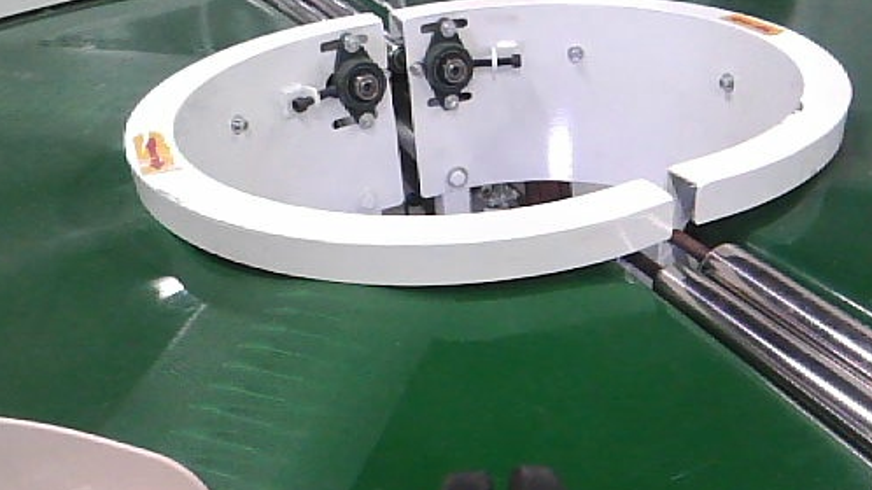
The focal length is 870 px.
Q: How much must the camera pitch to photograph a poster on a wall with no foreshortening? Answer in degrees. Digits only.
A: 29
